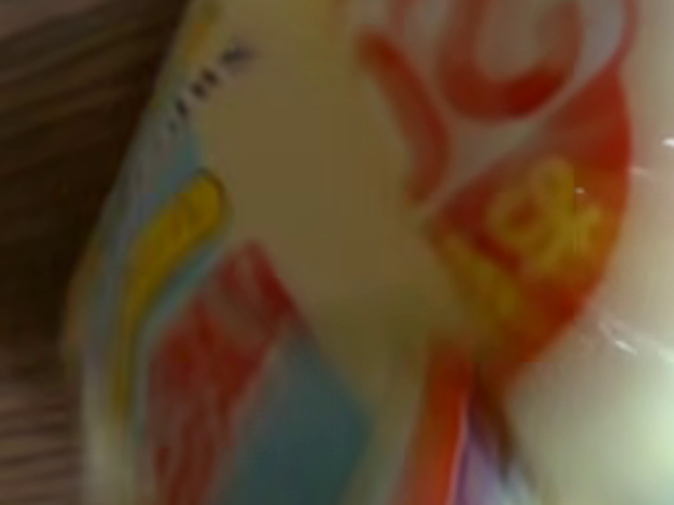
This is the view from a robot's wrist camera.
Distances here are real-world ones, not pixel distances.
What distance separates the spot at pixel (3, 136) from the spot at pixel (27, 223)? No need to be exact.
Answer: 20 millimeters
Estimate how far from the lens the spot at pixel (27, 223) is.
[A] 206 millimeters
[B] 135 millimeters
Answer: A
Let me know the depth of the spot at pixel (96, 495).
[A] 412 millimeters
[B] 121 millimeters
[C] 762 millimeters
[D] 223 millimeters
Answer: D
What's the distance from my viewpoint to the spot at pixel (6, 70)?
[A] 116 millimeters
[B] 40 millimeters
[C] 68 millimeters
[D] 198 millimeters
Answer: D
What depth does the camera see the spot at pixel (122, 115) at?
[A] 91 millimeters
[B] 201 millimeters
[C] 136 millimeters
[D] 62 millimeters
Answer: B
